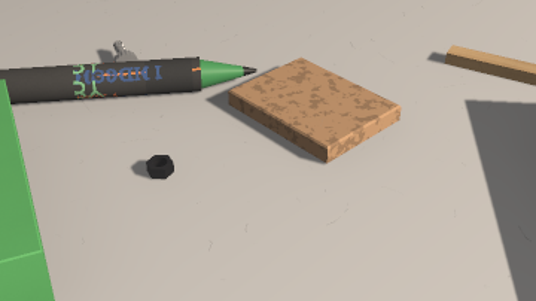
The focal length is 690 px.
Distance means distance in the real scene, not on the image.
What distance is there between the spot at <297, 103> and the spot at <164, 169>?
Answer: 6.9 centimeters
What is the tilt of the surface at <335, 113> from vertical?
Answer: 90 deg
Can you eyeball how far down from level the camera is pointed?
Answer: 36 deg
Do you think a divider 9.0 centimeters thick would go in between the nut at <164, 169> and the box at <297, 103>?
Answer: no
